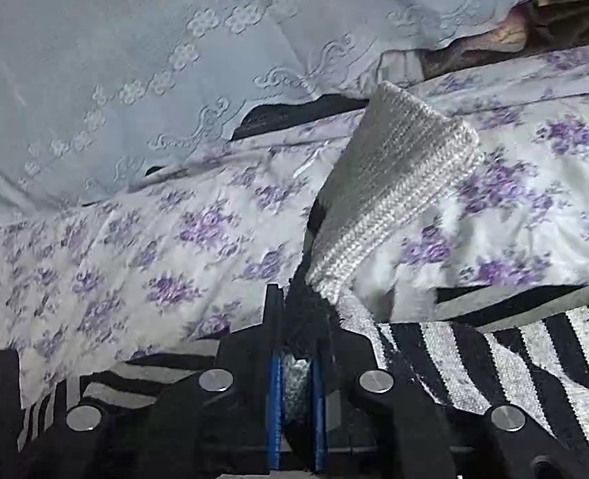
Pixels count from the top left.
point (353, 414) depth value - 7.9 centimetres
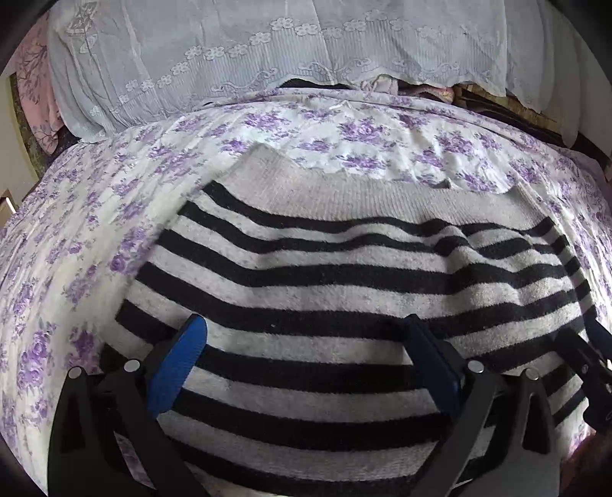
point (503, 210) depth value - 17.5 centimetres
